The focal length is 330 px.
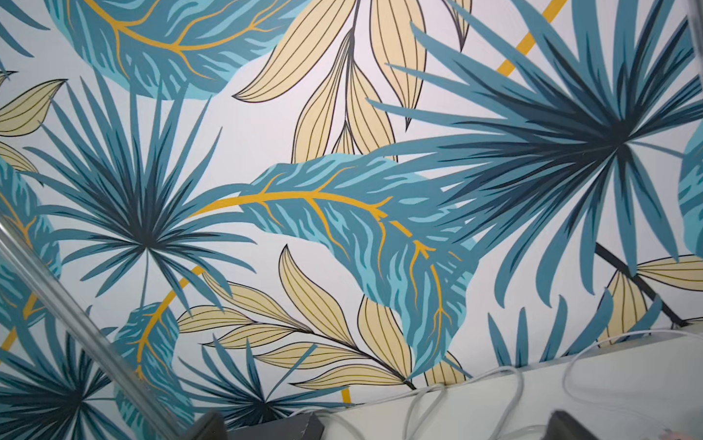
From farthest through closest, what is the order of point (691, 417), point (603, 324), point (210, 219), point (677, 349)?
point (210, 219) > point (603, 324) > point (677, 349) > point (691, 417)

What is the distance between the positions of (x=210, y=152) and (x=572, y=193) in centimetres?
56.4

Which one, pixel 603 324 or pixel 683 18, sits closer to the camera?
pixel 683 18

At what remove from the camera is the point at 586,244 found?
0.441 metres

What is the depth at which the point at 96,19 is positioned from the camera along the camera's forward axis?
559 millimetres

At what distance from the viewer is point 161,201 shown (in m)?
0.647

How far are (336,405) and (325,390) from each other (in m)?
0.039

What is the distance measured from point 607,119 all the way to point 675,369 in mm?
311

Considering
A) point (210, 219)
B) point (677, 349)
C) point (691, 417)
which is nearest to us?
point (691, 417)

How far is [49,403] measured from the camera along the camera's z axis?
0.730 meters

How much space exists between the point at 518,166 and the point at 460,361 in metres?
0.333

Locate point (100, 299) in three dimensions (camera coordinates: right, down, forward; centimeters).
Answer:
(-55.5, 17.0, 78.7)

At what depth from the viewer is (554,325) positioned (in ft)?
1.606

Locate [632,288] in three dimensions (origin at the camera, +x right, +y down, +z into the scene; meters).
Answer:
(0.413, 0.093, 0.437)

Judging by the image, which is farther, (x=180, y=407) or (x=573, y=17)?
(x=180, y=407)

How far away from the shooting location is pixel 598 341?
0.468 meters

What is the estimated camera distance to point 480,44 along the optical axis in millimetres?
413

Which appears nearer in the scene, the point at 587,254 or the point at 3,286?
the point at 587,254

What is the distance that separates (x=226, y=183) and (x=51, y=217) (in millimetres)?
422

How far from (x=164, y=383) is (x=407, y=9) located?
91.1 centimetres

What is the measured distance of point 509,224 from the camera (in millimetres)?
469

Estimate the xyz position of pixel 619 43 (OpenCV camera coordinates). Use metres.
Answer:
(0.316, -0.193, 0.366)

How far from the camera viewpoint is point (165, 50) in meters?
0.543
